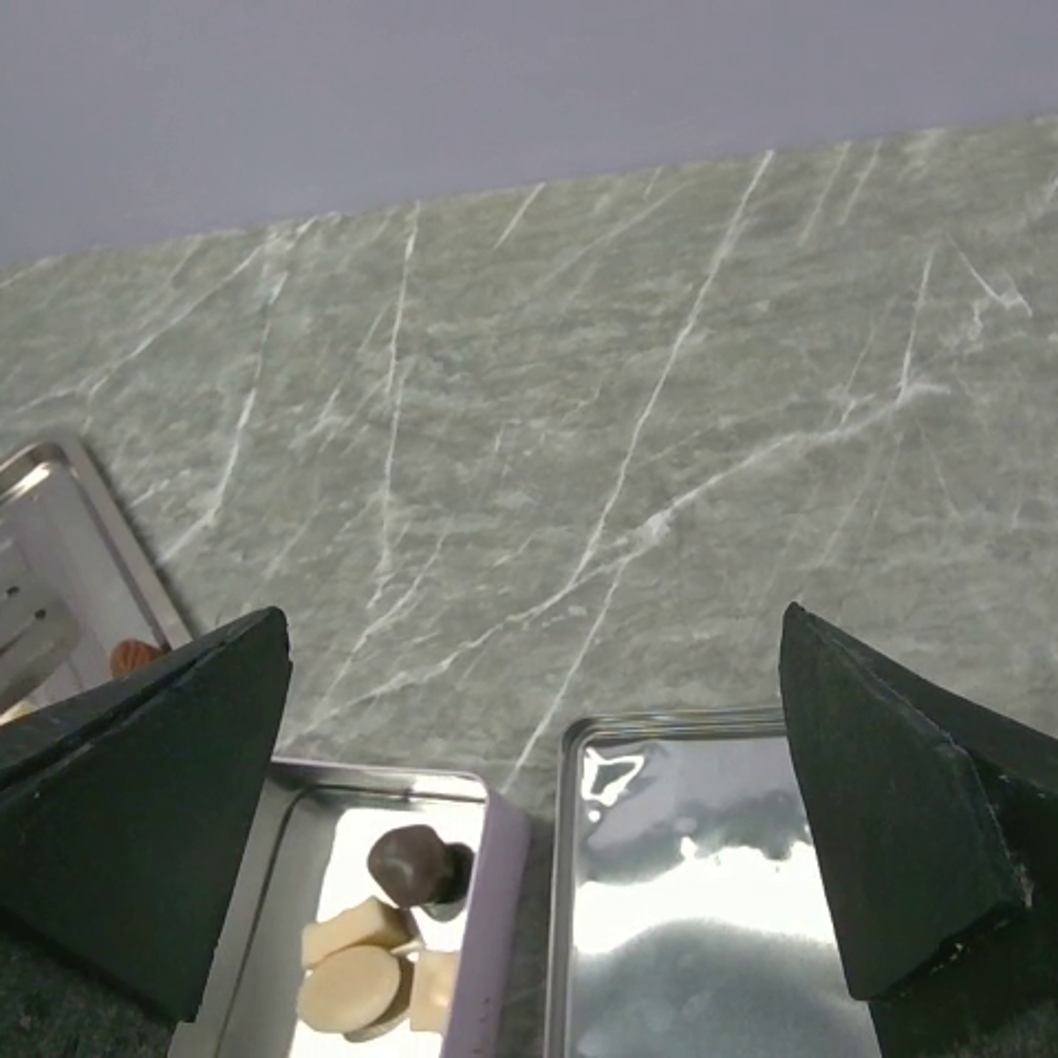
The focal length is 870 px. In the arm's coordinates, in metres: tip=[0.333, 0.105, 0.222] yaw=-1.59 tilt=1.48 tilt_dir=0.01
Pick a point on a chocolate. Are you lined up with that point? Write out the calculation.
Chocolate: pixel (422, 871)
Where the gripper would land if lowered straight down: (725, 888)
Gap right in the picture: about -0.111 m
Gap up in the picture: about 0.008 m
Picture right, in the arm's axes = (cos(yaw), sin(yaw)) = (cos(-1.59), sin(-1.59)) = (-0.019, -1.000)
Picture up, in the arm's axes = (-sin(yaw), cos(yaw)) = (1.000, -0.019)
Move = gap right * picture right + gap up * picture up = -0.111 * (-0.019, -1.000) + 0.008 * (1.000, -0.019) = (0.010, 0.111) m
Goal = tip + move = (0.333, 0.105) + (0.010, 0.111) = (0.343, 0.216) m
Length of the move = sqrt(0.010^2 + 0.111^2) = 0.111 m
Lined up (within 0.02 m)? 0.111 >= 0.02, so no
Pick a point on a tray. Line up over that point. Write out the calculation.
Tray: pixel (691, 920)
Where the gripper would land if lowered straight down: (725, 888)
Gap right in the picture: about -0.014 m
Gap up in the picture: about -0.009 m
Picture right, in the arm's axes = (cos(yaw), sin(yaw)) = (cos(-1.59), sin(-1.59)) = (-0.019, -1.000)
Picture up, in the arm's axes = (-sin(yaw), cos(yaw)) = (1.000, -0.019)
Move = gap right * picture right + gap up * picture up = -0.014 * (-0.019, -1.000) + (-0.009) * (1.000, -0.019) = (-0.009, 0.014) m
Goal = tip + move = (0.333, 0.105) + (-0.009, 0.014) = (0.324, 0.119) m
Length of the move = sqrt((-0.009)^2 + 0.014^2) = 0.017 m
Lined up before the move (within 0.02 m)? 0.017 < 0.02, so yes
